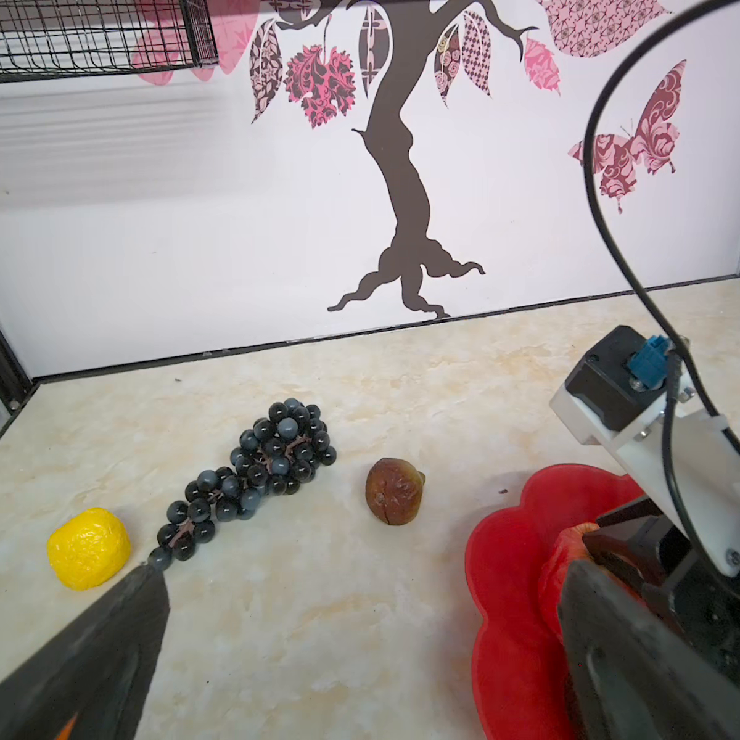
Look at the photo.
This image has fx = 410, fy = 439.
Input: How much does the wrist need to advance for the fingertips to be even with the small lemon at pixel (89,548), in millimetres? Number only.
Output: 154
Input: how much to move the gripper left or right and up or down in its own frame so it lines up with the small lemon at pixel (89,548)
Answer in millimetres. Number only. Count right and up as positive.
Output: -201, -175
